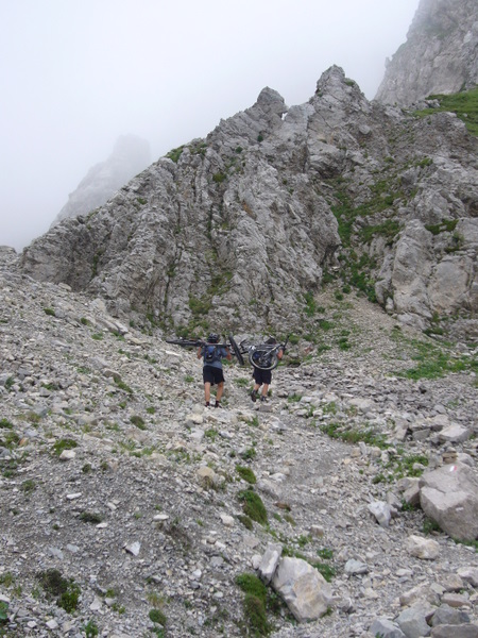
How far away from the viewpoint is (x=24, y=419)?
10.2 meters

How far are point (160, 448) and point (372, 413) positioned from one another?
9543mm

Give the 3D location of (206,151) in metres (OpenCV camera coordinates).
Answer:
(-3.17, -16.35, 41.06)

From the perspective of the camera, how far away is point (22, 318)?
17484 millimetres

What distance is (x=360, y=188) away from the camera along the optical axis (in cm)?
4366

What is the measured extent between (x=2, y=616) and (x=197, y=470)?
4.79m

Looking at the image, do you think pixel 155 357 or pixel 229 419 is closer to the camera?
pixel 229 419

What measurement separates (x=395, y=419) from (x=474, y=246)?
21.4 meters

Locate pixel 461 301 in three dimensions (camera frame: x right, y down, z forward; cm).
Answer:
(1589, -125, 3000)

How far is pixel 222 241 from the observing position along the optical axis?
3425cm

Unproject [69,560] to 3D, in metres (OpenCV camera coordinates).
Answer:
(-2.61, 3.72, 6.46)

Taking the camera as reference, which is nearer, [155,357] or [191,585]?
[191,585]

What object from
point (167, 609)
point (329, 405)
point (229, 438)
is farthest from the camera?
point (329, 405)

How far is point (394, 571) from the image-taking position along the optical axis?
8.24m

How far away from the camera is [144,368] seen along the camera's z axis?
59.2 ft

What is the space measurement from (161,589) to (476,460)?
10.6 meters

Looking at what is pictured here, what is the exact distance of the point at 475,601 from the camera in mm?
7031

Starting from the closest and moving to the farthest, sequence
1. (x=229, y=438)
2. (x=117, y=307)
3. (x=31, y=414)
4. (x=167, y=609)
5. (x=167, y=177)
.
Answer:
(x=167, y=609), (x=31, y=414), (x=229, y=438), (x=117, y=307), (x=167, y=177)

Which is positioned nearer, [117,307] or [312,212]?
[117,307]

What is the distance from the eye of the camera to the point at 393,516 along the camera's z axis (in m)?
10.4

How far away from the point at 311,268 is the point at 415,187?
13653 millimetres

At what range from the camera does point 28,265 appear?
28797mm

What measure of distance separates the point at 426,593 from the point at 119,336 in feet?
60.4
